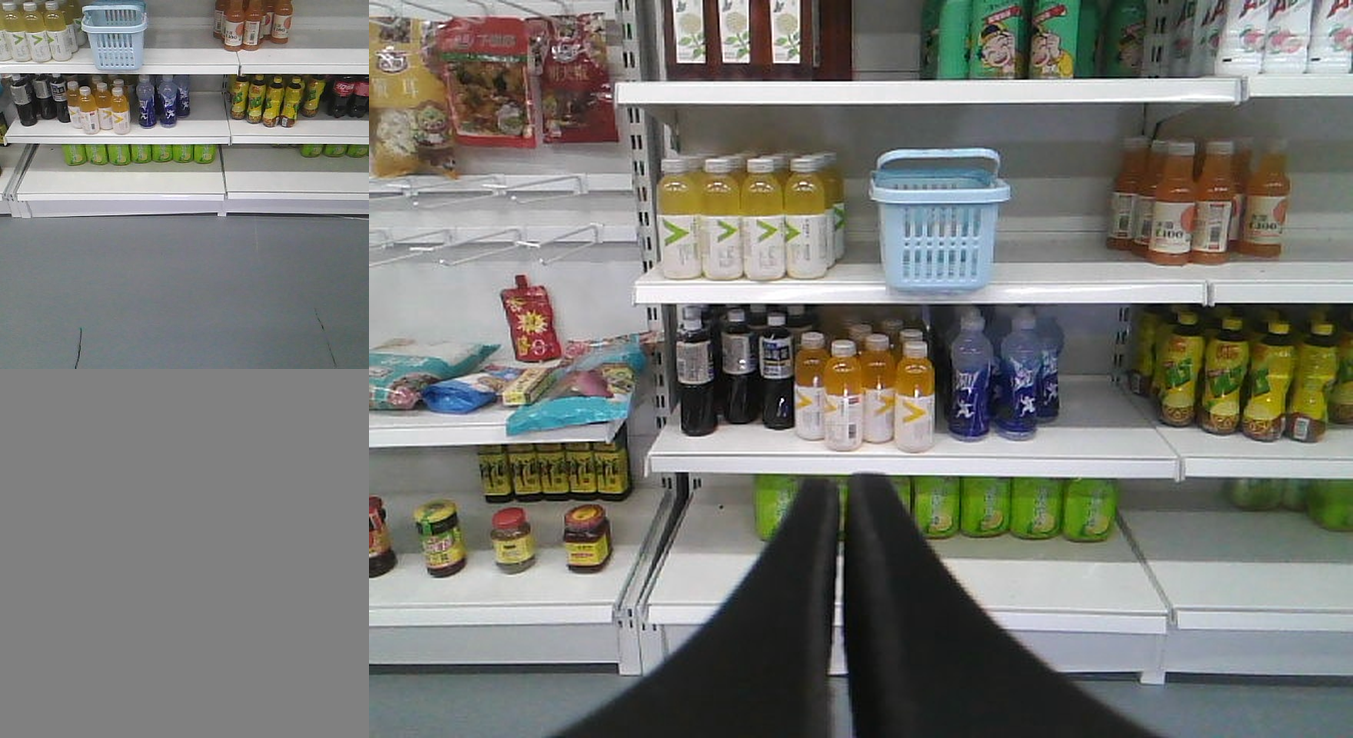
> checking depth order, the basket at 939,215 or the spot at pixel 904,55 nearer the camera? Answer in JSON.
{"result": "basket at 939,215"}
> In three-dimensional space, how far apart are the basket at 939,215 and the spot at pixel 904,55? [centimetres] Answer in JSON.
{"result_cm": 46}
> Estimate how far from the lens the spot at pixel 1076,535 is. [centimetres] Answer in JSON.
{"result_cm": 146}
